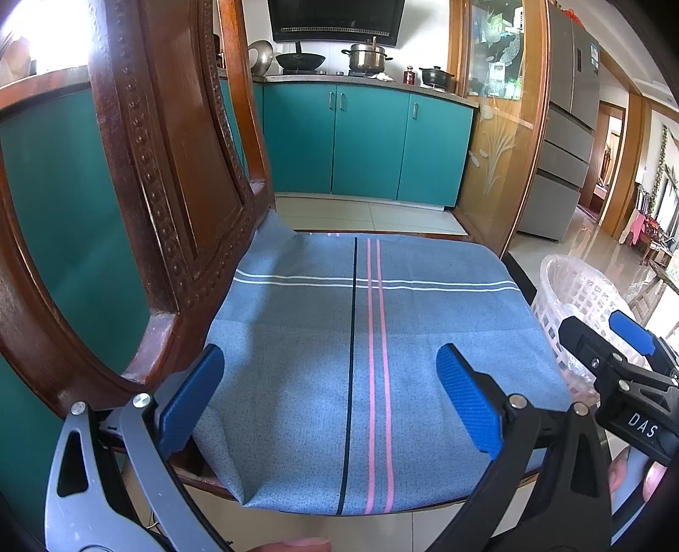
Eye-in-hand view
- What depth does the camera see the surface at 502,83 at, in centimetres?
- That's 88.4 cm.
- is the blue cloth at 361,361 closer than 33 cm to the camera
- yes
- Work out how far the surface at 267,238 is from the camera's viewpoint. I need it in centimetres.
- Close to 38.5 cm.
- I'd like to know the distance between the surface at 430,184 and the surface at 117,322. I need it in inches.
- Around 66.2 in, point to point.
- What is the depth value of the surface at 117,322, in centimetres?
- I'd say 38.3 cm.
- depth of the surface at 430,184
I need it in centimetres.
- Roughly 150.3 cm from the viewpoint.
